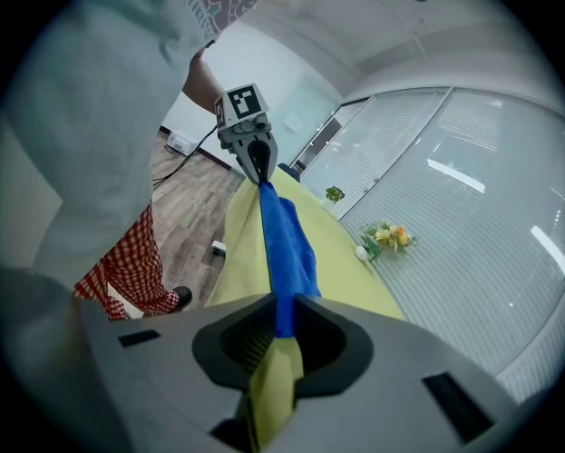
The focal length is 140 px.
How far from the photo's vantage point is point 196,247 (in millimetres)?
932

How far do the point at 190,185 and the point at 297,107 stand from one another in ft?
6.879

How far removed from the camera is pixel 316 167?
151.1 cm

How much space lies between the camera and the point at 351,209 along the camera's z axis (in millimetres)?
849

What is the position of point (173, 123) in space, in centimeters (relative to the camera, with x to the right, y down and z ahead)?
(-186.1, -176.2, 164.3)

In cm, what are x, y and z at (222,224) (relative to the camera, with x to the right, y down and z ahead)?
(-59.8, -1.8, 130.9)

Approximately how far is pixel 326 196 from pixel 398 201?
15.73 inches

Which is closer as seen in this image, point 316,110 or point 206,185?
point 206,185

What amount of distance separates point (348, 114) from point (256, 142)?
2.498m

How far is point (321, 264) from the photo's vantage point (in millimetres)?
239

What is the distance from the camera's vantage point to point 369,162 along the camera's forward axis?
0.871 m

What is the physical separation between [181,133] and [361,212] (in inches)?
100.84

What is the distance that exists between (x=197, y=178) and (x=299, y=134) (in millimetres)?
1831

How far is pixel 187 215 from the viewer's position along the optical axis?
106.5cm

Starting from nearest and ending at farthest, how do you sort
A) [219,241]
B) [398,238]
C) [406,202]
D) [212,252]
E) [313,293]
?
[313,293], [398,238], [406,202], [212,252], [219,241]

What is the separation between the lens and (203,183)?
5.090ft

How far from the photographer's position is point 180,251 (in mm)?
814

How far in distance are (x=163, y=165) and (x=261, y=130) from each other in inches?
68.63

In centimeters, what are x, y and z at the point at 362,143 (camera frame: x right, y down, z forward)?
(71.4, -74.4, 101.8)

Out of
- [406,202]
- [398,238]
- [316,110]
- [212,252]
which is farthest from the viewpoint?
[316,110]

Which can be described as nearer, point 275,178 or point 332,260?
point 332,260

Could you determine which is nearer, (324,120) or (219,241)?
(219,241)

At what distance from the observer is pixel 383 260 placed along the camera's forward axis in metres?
0.555
